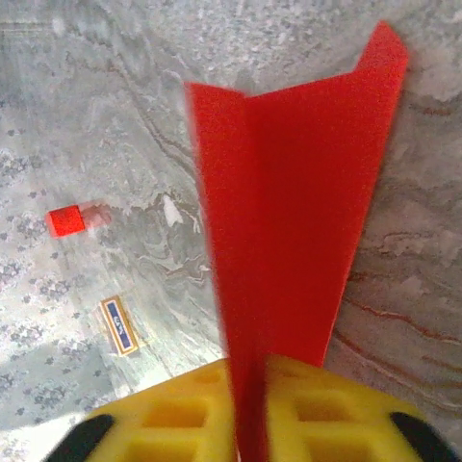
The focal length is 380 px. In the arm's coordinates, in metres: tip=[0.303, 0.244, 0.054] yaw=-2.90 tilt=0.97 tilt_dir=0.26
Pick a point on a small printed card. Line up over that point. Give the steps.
Small printed card: pixel (115, 315)
Spot straight below the gripper: (356, 314)
Error right in the picture ≈ -0.274 m
Error up in the picture ≈ -0.169 m
Picture right, in the arm's axes = (cos(yaw), sin(yaw)) = (cos(-2.90), sin(-2.90)) = (-0.971, -0.239)
Picture up, in the arm's axes = (-sin(yaw), cos(yaw)) = (0.239, -0.971)
Move = error right × picture right + error up × picture up = -0.274 × (-0.971, -0.239) + (-0.169) × (0.239, -0.971) = (0.226, 0.230) m
Goal = tip + move = (0.303, 0.244) + (0.226, 0.230) = (0.529, 0.474) m
Length of the move = √(0.226² + 0.230²) = 0.322 m
Lined up before moving (within 0.02 m)? 0.322 ≥ 0.02, so no
